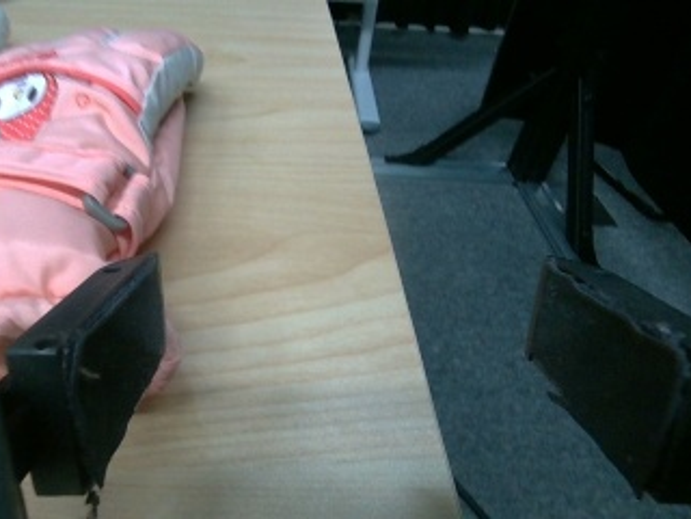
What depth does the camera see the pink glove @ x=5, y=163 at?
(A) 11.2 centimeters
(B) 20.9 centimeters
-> A
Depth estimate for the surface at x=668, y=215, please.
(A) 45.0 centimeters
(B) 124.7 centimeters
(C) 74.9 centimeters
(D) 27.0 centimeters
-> B
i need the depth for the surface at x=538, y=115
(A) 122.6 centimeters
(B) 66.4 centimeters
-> A
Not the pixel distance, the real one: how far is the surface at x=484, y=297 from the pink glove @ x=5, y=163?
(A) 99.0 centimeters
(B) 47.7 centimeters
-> A
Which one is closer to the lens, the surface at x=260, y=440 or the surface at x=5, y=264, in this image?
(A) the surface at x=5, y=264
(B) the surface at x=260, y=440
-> A
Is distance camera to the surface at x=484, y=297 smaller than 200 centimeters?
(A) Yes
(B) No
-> A
